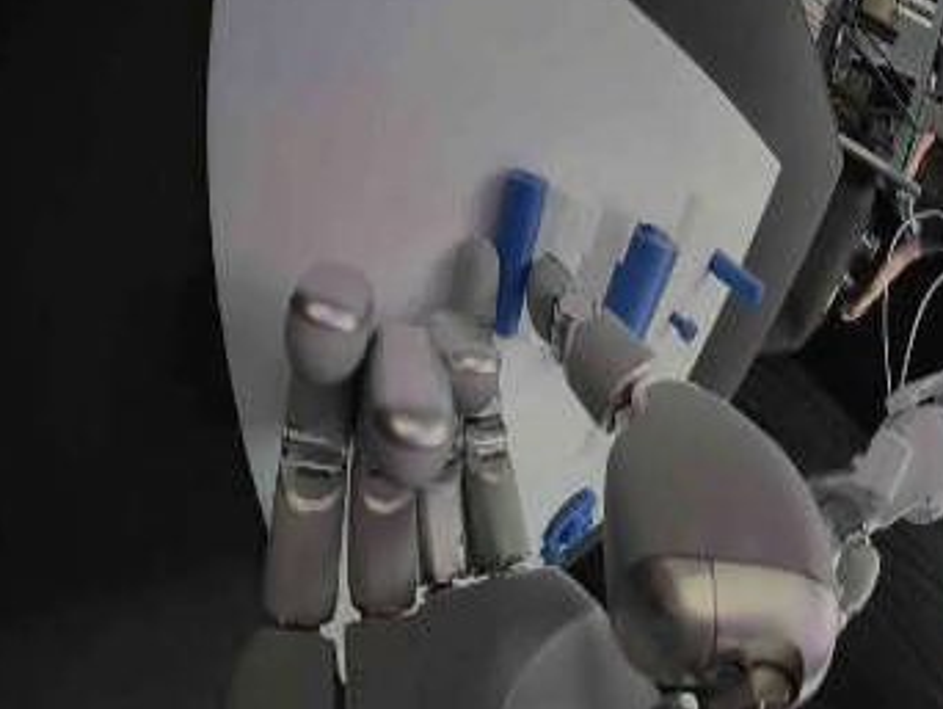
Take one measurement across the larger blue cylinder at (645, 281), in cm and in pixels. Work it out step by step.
Physical span ~ 2.1 cm
Edge pixels: (617, 270), (662, 289)
Apparent span = sqrt((662 - 617)**2 + (289 - 270)**2) = 49 px
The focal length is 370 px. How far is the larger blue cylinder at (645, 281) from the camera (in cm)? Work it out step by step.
Depth = focal length * physical span / apparent span = 370 * 2.1 / 49 = 15.9 cm
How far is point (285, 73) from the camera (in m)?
0.065
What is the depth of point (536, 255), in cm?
14.0
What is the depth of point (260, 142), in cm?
6.8
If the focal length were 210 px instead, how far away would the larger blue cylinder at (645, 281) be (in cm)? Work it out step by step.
Depth = focal length * physical span / apparent span = 210 * 2.1 / 49 = 9.0 cm
